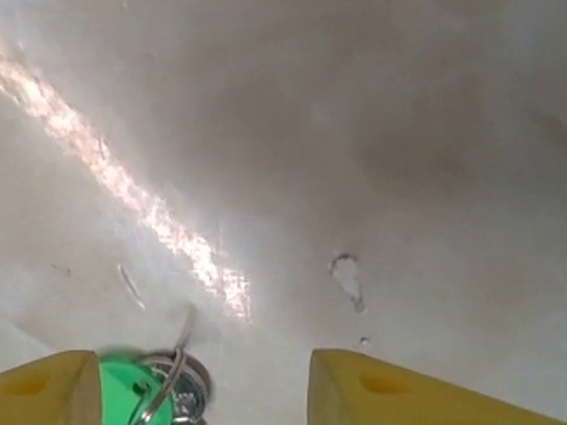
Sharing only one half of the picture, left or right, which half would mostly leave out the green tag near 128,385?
right
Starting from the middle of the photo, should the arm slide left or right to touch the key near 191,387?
left
